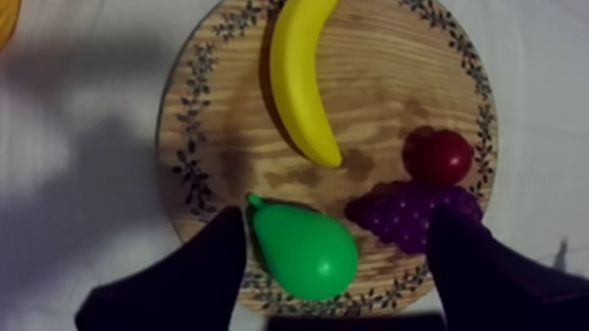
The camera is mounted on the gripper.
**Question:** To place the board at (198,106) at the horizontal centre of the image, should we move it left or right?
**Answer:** Right.

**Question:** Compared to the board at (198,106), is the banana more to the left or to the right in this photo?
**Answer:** Right.

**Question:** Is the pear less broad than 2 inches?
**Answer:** No.

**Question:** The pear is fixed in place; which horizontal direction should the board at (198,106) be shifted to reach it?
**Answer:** Right.

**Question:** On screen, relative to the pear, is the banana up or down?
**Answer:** Up.

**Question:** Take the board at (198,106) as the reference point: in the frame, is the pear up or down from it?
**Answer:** Down.

